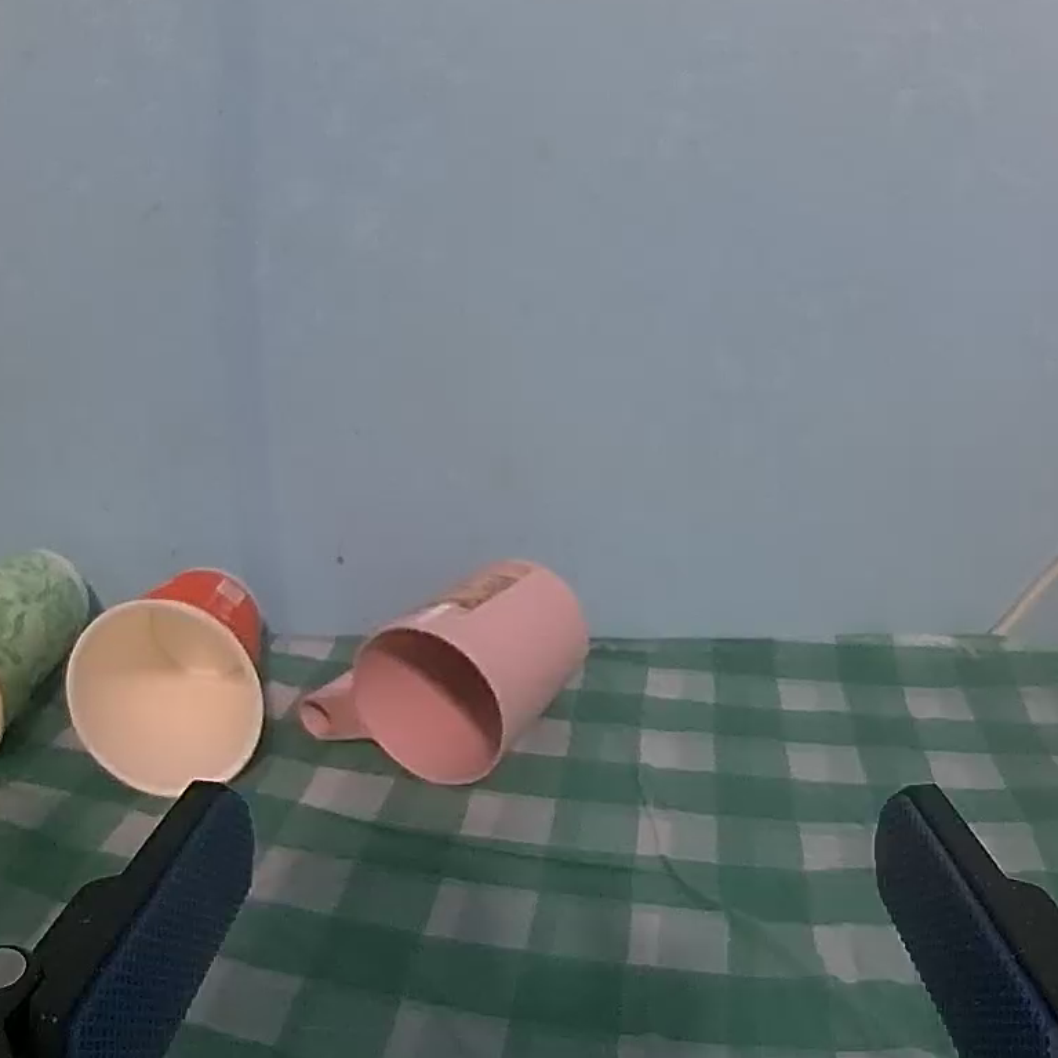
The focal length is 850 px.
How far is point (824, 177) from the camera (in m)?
0.37
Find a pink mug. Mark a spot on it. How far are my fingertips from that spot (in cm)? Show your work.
Where the fingertips would meet: pixel (574, 805), depth ≈ 12.9 cm
Pink mug: pixel (443, 684), depth ≈ 38.0 cm
Forward = object depth - fingertip depth = 38.0 - 12.9 = 25.1 cm
Right of the fingertips ≈ -5.7 cm
Down from the fingertips ≈ 1.5 cm
Total distance = √(forward² + right² + down²) = √(25.1² + (-5.7)² + 1.5²) = 25.8 cm
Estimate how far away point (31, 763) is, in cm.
33.7
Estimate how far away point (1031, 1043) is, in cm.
6.4
